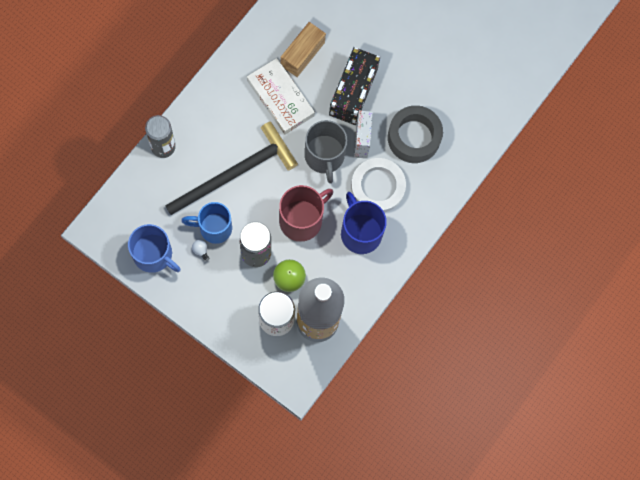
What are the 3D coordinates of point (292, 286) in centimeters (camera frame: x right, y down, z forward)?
(-5.6, 9.6, 268.0)

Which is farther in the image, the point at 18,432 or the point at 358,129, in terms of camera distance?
the point at 18,432

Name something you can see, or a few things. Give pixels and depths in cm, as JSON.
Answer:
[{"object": "bottle", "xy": [319, 309], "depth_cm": 245.1}, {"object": "box", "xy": [280, 96], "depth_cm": 280.1}]

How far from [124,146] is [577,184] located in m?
1.25

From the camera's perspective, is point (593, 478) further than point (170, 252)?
Yes

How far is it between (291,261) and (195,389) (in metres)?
0.86

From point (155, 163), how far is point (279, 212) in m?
0.31

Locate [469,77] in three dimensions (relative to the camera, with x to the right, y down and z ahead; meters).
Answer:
(0.327, -0.356, 2.856)

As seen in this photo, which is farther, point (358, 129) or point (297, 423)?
point (297, 423)

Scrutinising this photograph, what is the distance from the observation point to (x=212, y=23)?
3.68m

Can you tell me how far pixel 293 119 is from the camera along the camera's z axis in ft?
9.15

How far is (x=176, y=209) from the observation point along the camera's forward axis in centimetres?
274.1

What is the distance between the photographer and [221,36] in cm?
367.1

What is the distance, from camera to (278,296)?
2614mm

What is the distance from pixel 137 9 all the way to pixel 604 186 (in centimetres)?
139.7

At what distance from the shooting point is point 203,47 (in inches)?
144.16

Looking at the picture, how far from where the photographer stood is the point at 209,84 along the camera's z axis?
2831 mm

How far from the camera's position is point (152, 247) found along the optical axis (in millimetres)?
2737
